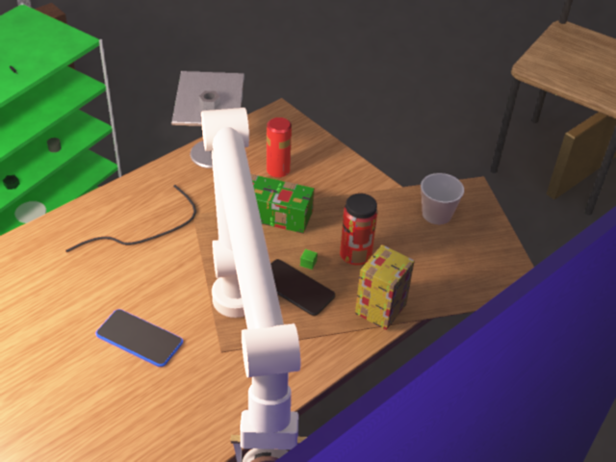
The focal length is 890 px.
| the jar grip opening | 0.2 ft |
